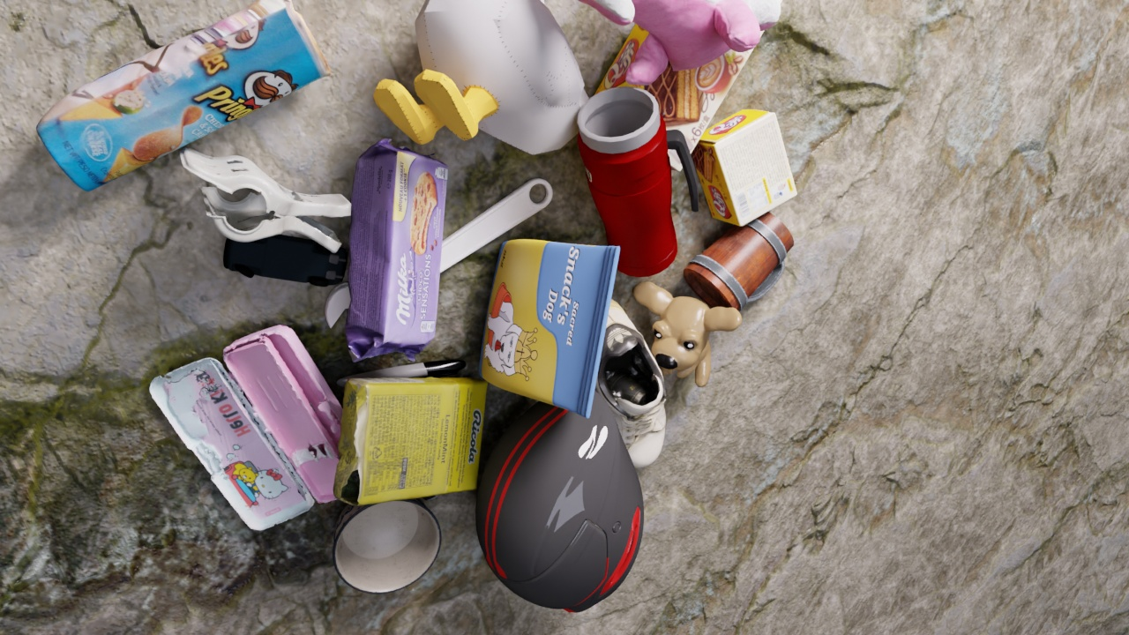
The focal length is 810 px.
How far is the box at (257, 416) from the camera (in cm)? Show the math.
Opposite edges: (233, 342), (332, 501)
Actual span ≈ 18.9 cm
Span in the image = √((332 - 233)² + (501 - 342)²) = 187 px
Depth = focal length × actual span / span in the image = 810 × 18.9 / 187 = 81.9 cm
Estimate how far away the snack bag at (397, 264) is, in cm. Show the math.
Opposite edges: (387, 139), (372, 357)
Actual span ≈ 20.8 cm
Span in the image = √((387 - 372)² + (357 - 139)²) = 219 px
Depth = focal length × actual span / span in the image = 810 × 20.8 / 219 = 76.9 cm
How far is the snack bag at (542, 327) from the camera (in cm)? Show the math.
Opposite edges: (562, 242), (534, 399)
Actual span ≈ 15.7 cm
Span in the image = √((562 - 534)² + (399 - 242)²) = 159 px
Depth = focal length × actual span / span in the image = 810 × 15.7 / 159 = 80.0 cm
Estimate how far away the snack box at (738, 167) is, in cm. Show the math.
Opposite edges: (729, 115), (757, 218)
Actual span ≈ 12.1 cm
Span in the image = √((757 - 729)² + (218 - 115)²) = 107 px
Depth = focal length × actual span / span in the image = 810 × 12.1 / 107 = 91.6 cm
